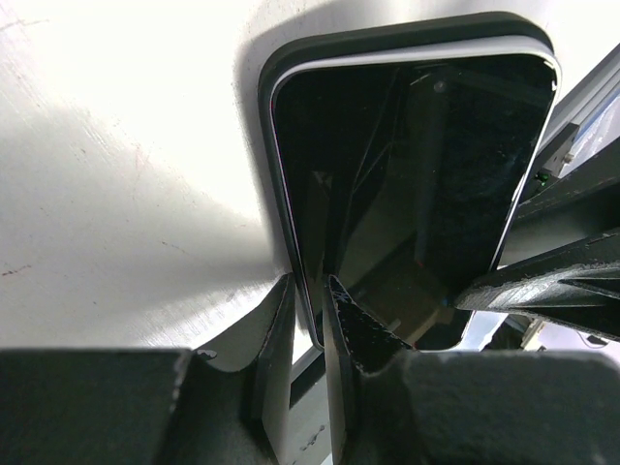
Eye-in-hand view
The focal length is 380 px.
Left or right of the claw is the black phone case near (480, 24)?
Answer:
right
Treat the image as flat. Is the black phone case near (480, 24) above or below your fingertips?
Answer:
Above
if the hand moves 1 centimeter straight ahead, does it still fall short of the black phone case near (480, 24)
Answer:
Yes
